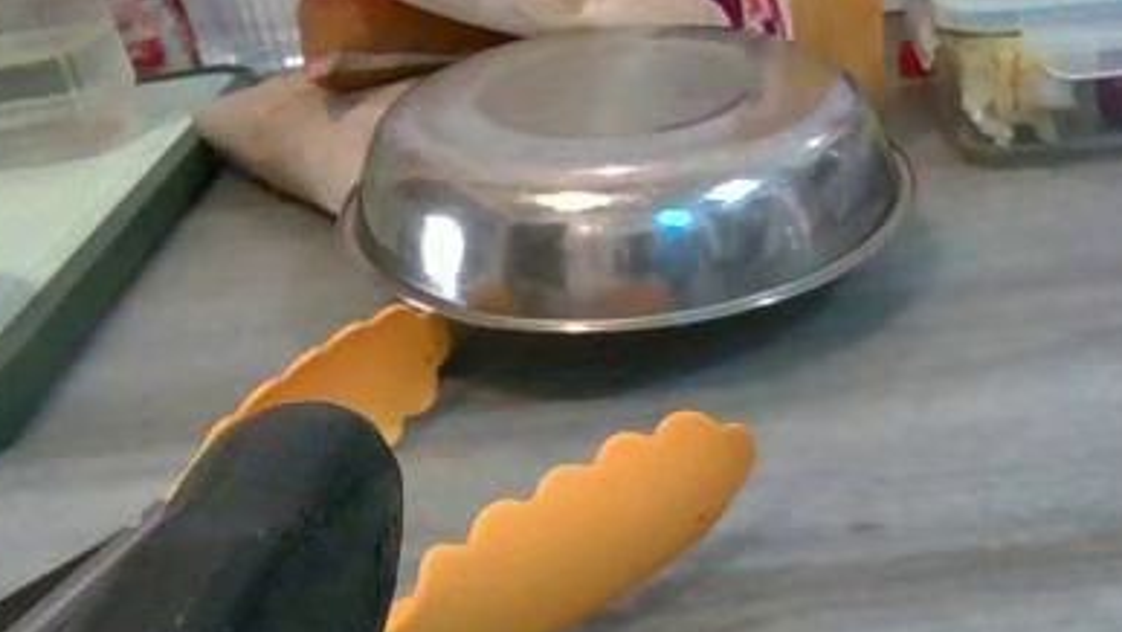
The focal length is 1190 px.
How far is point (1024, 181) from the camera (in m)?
0.397
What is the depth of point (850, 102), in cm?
34.0
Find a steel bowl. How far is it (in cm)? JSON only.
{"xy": [604, 181], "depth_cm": 30.2}
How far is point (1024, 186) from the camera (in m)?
0.395
